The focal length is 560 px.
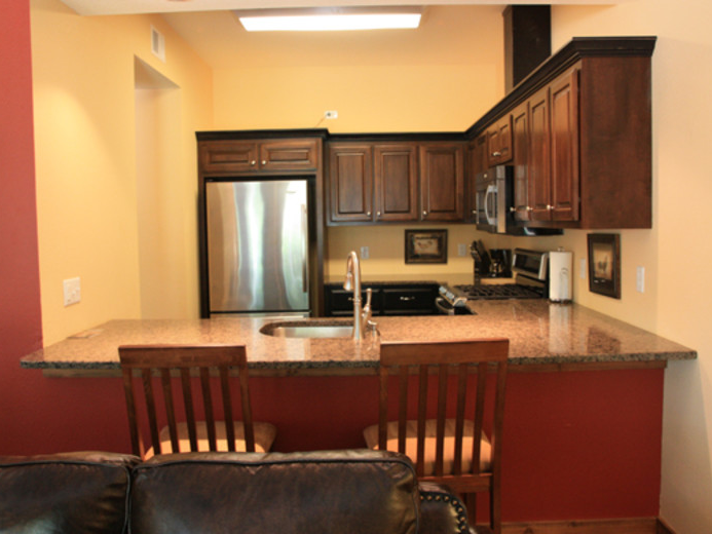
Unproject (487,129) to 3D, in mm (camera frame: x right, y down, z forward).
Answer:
(947, -988, 4020)

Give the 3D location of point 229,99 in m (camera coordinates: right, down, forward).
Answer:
(-1.13, -1.51, 5.01)

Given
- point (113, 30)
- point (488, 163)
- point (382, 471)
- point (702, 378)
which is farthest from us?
point (488, 163)

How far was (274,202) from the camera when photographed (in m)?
4.32

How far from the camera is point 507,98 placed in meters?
3.34

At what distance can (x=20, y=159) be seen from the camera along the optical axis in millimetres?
2280

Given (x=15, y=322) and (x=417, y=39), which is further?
(x=417, y=39)

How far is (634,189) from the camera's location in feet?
7.89

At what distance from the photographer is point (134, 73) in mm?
3274

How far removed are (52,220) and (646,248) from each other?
2588 mm

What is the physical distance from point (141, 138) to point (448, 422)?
325cm

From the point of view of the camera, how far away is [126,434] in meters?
2.35

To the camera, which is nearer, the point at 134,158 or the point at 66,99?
the point at 66,99

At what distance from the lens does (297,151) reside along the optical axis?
177 inches

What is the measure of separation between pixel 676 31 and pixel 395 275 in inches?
125

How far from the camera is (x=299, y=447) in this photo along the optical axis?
2330mm

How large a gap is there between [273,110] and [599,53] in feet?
10.6

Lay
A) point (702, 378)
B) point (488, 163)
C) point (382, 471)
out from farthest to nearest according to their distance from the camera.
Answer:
point (488, 163) → point (702, 378) → point (382, 471)

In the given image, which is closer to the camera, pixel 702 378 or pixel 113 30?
pixel 702 378

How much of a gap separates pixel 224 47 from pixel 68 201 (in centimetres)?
236

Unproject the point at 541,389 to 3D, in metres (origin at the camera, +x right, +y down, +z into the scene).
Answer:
(0.76, 0.51, 2.30)

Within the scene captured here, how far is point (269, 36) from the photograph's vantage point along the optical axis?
13.6 feet

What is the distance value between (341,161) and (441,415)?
11.0ft
